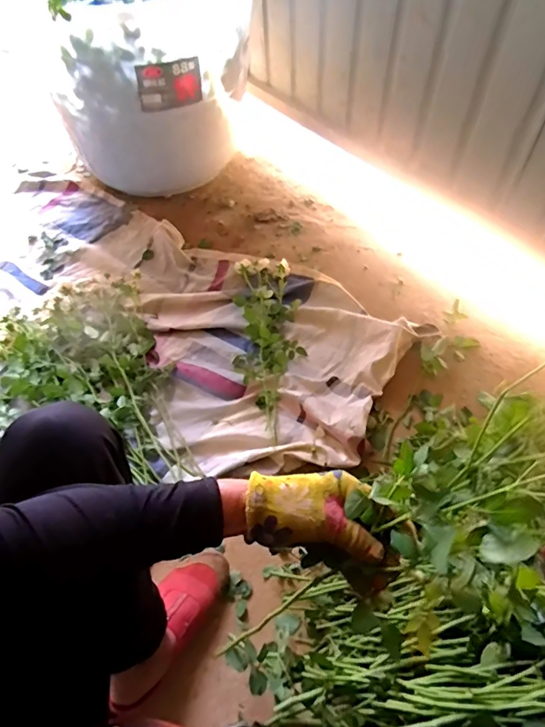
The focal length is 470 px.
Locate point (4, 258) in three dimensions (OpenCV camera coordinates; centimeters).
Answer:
(-68.2, -26.7, 119.0)

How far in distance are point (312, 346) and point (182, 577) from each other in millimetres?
502

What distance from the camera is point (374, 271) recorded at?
3.639ft

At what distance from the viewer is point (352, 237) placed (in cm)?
121.5

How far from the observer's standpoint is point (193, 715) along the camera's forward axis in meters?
0.65

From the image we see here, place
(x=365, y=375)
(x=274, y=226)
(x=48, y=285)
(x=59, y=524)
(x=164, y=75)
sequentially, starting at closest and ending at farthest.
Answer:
(x=59, y=524), (x=365, y=375), (x=164, y=75), (x=48, y=285), (x=274, y=226)

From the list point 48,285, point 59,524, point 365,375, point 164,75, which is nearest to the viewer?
point 59,524

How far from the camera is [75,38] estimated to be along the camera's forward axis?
90.7 centimetres

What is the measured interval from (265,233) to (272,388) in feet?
1.63

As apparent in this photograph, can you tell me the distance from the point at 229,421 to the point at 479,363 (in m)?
0.52

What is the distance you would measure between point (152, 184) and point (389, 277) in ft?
2.23

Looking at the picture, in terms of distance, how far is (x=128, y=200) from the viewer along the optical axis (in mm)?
1291

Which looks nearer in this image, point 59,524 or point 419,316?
point 59,524

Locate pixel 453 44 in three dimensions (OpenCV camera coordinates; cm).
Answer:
(36.3, -64.2, 94.2)

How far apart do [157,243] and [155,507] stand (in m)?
0.89

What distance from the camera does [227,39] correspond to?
1.02 m

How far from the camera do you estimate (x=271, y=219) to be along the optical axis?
1265 millimetres

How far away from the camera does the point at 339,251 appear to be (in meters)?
1.18

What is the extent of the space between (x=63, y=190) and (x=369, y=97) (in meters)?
0.87

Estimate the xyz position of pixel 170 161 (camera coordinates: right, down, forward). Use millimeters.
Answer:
(-259, -513, 1189)

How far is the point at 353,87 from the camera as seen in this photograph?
1192 millimetres

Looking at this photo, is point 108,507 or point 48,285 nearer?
point 108,507

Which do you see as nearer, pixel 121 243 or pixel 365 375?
pixel 365 375
